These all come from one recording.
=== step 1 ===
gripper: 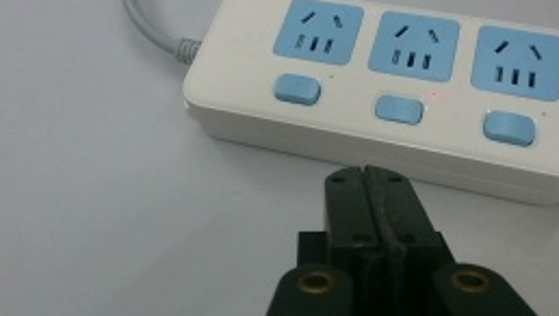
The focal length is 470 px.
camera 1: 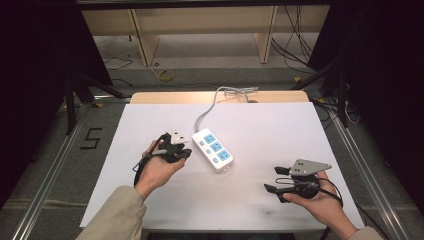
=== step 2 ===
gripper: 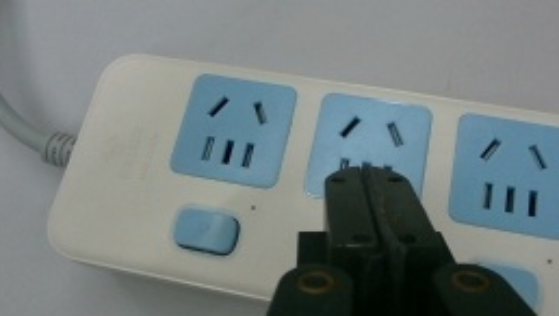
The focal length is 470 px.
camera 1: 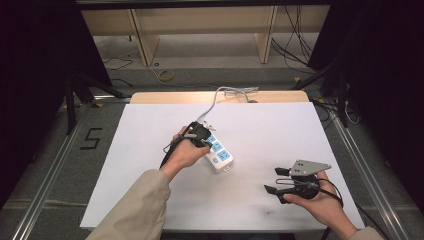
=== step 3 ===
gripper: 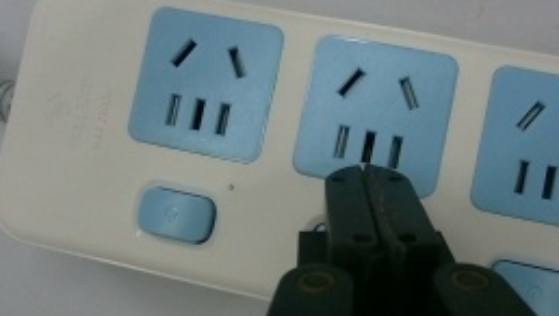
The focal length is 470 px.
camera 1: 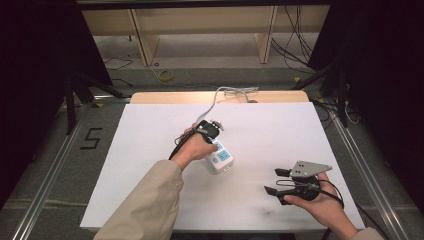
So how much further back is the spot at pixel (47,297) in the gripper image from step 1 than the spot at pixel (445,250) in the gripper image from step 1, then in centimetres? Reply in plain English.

Around 11.9 cm, I think.

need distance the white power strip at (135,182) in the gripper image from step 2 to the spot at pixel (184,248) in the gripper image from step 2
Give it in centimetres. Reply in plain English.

Straight line: 2.6 cm.

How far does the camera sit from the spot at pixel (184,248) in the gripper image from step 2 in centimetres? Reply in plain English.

13.6 cm or so.

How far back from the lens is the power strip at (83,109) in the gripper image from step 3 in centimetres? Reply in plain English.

Somewhere near 12.2 cm.

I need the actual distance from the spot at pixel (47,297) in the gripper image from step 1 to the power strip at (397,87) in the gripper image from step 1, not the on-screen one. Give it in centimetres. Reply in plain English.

It comes to 16.6 cm.

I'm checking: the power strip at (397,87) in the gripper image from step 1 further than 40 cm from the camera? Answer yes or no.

no

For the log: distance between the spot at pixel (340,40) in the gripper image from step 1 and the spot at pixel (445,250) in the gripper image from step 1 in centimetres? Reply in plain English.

13.9 cm or so.

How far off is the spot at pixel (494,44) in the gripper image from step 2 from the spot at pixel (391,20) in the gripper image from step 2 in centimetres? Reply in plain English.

My estimate is 4.2 cm.

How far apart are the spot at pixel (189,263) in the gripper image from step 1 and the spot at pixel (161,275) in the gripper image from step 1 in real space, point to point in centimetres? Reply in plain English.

approx 1.2 cm

